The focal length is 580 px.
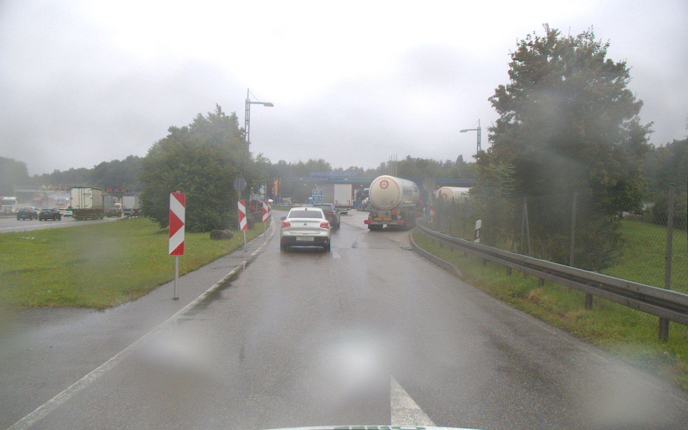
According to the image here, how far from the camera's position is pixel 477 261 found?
1528cm

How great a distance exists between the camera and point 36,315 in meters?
8.16

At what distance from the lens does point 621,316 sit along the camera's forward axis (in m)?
8.23

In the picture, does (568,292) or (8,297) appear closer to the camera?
(8,297)

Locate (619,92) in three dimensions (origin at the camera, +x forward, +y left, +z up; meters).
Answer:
(24.27, -11.31, 4.77)

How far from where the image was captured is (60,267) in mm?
13259

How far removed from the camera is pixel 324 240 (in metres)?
19.3

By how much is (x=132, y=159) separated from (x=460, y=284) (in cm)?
698

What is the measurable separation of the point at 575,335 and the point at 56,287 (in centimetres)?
838

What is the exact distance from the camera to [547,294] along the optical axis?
1015cm

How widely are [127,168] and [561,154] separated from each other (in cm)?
1836

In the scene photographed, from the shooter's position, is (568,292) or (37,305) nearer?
(37,305)

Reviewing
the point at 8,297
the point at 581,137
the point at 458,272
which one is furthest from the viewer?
the point at 581,137

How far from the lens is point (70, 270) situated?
41.3 feet

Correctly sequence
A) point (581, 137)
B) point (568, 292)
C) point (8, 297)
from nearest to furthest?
1. point (8, 297)
2. point (568, 292)
3. point (581, 137)

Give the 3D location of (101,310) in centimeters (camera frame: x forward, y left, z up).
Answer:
(875, 375, -142)

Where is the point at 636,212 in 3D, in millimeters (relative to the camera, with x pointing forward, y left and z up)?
(24634, -12222, -46)

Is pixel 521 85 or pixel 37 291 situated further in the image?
pixel 521 85

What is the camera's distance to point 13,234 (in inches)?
1015

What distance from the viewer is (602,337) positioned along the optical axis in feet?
24.4

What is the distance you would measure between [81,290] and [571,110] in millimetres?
22945

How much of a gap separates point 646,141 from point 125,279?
21.1m

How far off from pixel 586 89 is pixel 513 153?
144 inches
